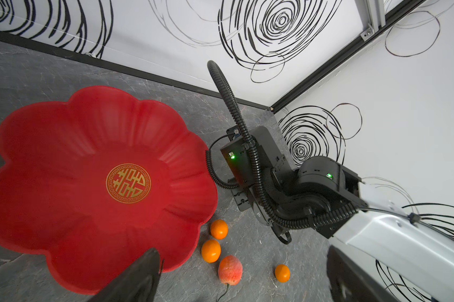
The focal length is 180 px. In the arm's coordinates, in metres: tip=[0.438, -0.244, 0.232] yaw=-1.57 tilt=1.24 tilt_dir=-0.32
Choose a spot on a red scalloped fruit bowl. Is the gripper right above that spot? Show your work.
Red scalloped fruit bowl: pixel (102, 189)
Going straight down, the gripper lands at: (122, 282)
Offset right in the image ≈ -0.061 m
Offset up in the image ≈ 0.098 m
Image right, in the arm's axes = (cos(yaw), sin(yaw)) = (cos(-1.57), sin(-1.57)) = (0.001, -1.000)
Image up, in the arm's axes = (-sin(yaw), cos(yaw)) = (1.000, 0.001)
Move = offset right · image right + offset up · image up = -0.061 · (0.001, -1.000) + 0.098 · (1.000, 0.001) = (0.098, 0.061) m
Target = tip + move = (0.438, -0.244) + (0.098, 0.061) = (0.536, -0.183) m
Length of the move = √(0.098² + 0.061²) = 0.115 m
Lined up (within 0.02 m)? 0.115 ≥ 0.02, so no
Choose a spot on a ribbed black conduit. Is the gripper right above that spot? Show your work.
Ribbed black conduit: pixel (337, 215)
Going straight down, the gripper lands at: (122, 282)
Offset right in the image ≈ 0.116 m
Offset up in the image ≈ 0.043 m
Image right, in the arm's axes = (cos(yaw), sin(yaw)) = (cos(-1.57), sin(-1.57)) = (0.001, -1.000)
Image up, in the arm's axes = (-sin(yaw), cos(yaw)) = (1.000, 0.001)
Move = offset right · image right + offset up · image up = 0.116 · (0.001, -1.000) + 0.043 · (1.000, 0.001) = (0.043, -0.116) m
Target = tip + move = (0.438, -0.244) + (0.043, -0.116) = (0.481, -0.360) m
Length of the move = √(0.043² + (-0.116)²) = 0.124 m
Lined up (within 0.02 m)? 0.124 ≥ 0.02, so no
